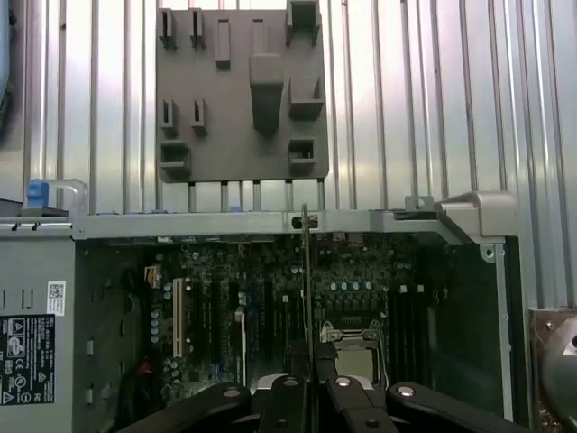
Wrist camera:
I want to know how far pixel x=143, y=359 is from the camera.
38.6 cm
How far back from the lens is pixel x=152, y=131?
43.8 cm
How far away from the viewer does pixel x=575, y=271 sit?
45.2 cm
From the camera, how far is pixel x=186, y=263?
40.8 cm
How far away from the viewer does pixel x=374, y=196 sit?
44.6 cm
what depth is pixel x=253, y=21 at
43.7 cm
